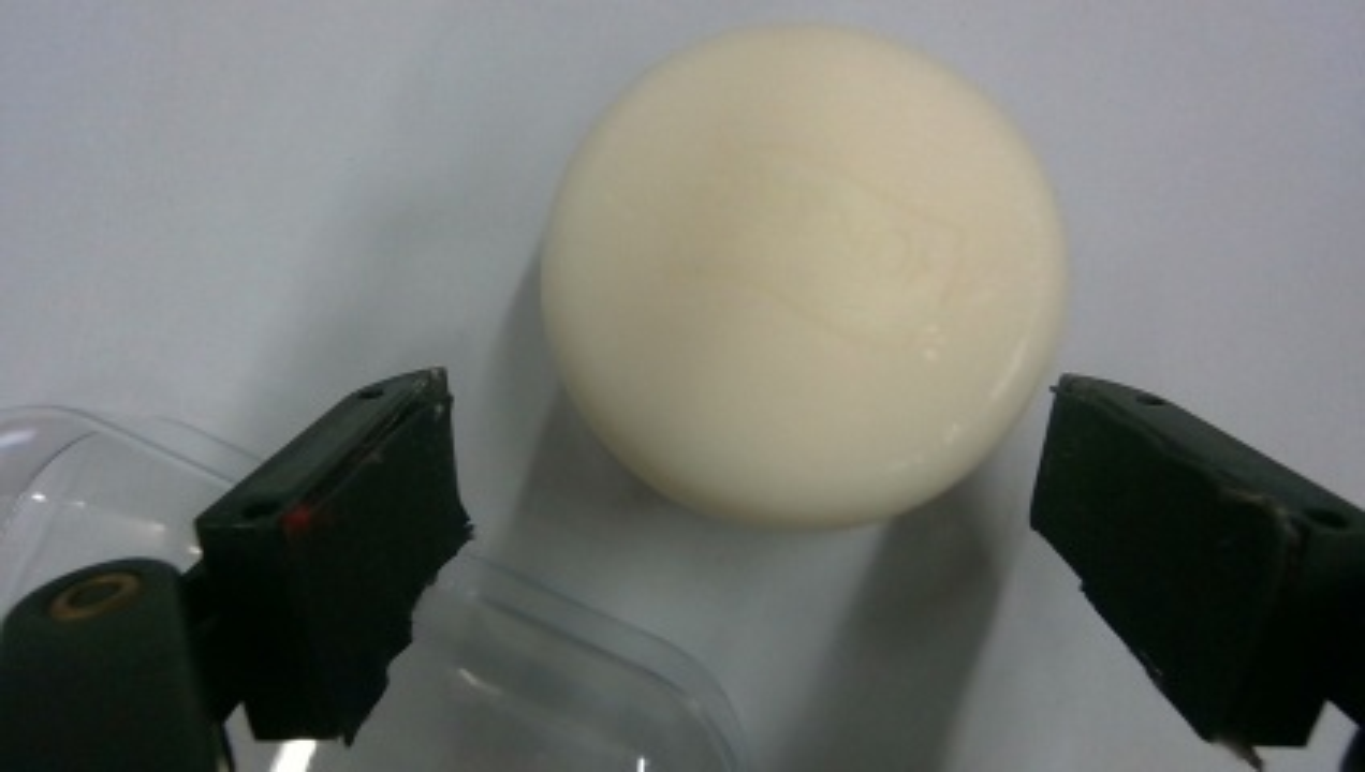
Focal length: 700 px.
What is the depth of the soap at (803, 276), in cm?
8.3
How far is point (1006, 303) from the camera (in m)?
0.081
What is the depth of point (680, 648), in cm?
11.3
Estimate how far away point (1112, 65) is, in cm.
12.3
